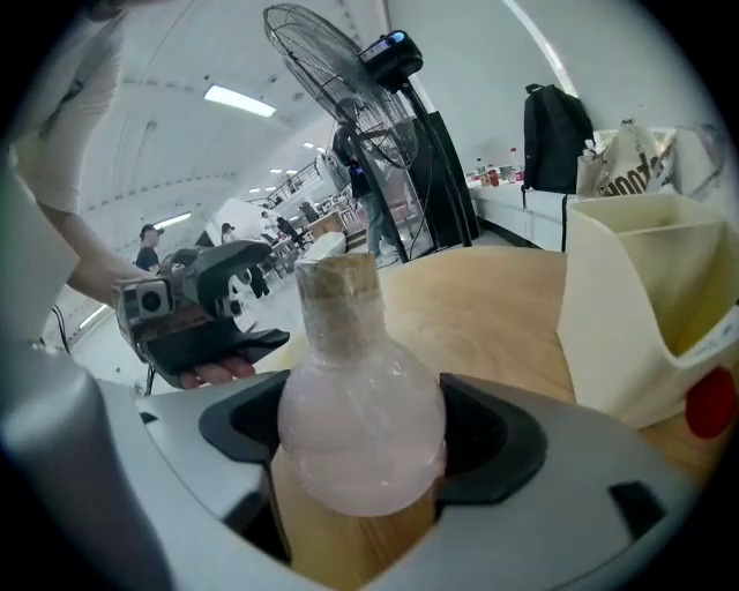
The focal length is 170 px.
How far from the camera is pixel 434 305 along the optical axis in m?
0.213

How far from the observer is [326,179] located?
149.4 centimetres

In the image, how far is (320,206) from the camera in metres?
4.173

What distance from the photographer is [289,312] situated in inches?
75.87

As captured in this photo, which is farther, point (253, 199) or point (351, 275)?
point (253, 199)

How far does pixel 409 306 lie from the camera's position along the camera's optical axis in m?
0.233

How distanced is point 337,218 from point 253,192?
9.216ft

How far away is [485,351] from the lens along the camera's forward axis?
13.1cm

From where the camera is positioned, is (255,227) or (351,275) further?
(255,227)

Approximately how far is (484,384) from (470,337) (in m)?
0.089

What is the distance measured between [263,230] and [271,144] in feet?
7.254

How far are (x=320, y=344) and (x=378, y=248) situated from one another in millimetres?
1764

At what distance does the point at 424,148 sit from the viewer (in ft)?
3.588

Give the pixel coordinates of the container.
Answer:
(360,429)

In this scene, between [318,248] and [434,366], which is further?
[318,248]

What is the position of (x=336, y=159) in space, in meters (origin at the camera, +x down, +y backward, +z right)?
(-1.189, -1.377, -0.296)

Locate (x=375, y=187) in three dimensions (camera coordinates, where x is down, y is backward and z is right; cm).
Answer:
(-70.5, -110.9, 4.8)

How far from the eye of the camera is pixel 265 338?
0.129 meters
